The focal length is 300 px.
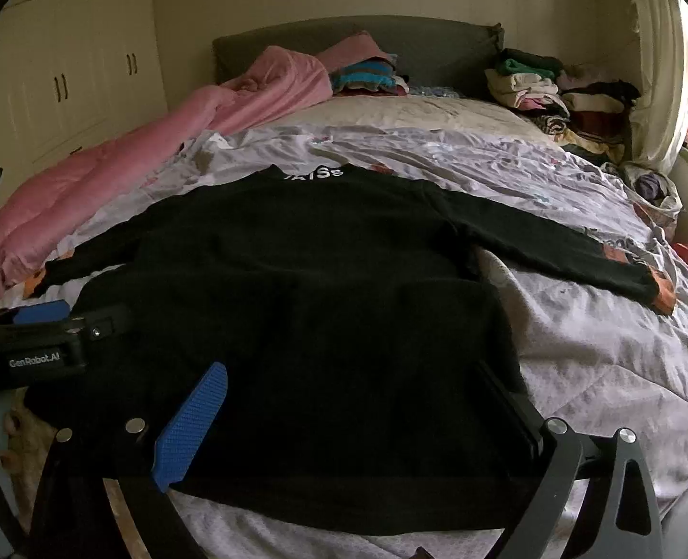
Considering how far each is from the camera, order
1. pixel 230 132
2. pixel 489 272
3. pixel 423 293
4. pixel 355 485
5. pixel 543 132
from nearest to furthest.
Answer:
pixel 355 485
pixel 423 293
pixel 489 272
pixel 230 132
pixel 543 132

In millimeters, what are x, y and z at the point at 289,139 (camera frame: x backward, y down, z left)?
(-624, -327, 127)

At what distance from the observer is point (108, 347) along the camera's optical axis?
0.201 meters

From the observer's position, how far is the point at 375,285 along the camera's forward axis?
241 millimetres

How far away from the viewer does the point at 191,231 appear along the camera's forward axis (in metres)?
0.339

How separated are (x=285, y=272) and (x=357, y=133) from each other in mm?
564

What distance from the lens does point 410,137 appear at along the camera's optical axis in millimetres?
638

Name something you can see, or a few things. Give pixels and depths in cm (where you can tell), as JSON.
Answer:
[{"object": "bed", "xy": [611, 375]}, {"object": "black long-sleeved sweater", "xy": [300, 313], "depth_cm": 21.8}]

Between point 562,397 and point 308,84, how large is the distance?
150.0 cm

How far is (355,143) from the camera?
61.7 centimetres

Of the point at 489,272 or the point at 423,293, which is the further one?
the point at 489,272

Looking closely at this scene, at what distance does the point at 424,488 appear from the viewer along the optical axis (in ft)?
0.428

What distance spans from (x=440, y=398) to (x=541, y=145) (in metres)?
0.818

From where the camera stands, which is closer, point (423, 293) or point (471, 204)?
point (423, 293)

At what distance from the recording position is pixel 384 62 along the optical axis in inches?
54.98

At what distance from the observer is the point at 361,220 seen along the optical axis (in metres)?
0.337

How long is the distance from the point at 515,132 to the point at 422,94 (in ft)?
2.988

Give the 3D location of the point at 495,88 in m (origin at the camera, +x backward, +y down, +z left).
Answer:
(-1.402, -1.218, -0.959)
